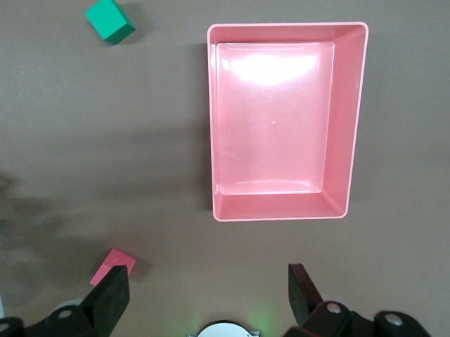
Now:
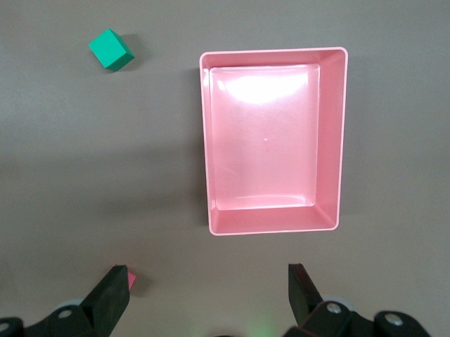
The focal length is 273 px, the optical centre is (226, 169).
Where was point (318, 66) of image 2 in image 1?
[332, 44]
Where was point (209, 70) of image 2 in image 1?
[216, 46]
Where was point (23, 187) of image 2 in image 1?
[18, 167]
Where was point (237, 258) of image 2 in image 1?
[239, 244]
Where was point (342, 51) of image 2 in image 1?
[363, 27]
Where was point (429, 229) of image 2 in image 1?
[437, 219]
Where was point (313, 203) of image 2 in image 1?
[321, 190]
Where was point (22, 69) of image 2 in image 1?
[13, 39]
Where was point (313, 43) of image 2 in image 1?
[328, 19]
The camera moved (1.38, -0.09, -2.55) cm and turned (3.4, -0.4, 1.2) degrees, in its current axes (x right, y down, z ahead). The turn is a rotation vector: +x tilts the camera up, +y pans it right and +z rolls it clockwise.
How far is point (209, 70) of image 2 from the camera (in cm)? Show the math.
Match in image 1: (216, 46)
Lens distortion: small
Without the rotation = (216, 46) rotated by (-3.4, 0.4, -1.2) degrees = (216, 65)
Parallax in x = 216 − 209 = 7 px, too small to triangulate
Depth by eye ≈ 52.9 cm
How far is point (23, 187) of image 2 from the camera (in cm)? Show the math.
Match in image 1: (18, 167)
Lens distortion: small
Without the rotation = (18, 167) rotated by (-3.4, 0.4, -1.2) degrees = (21, 188)
Parallax in x = 21 − 23 = -2 px, too small to triangulate
Depth by eye ≈ 58.7 cm
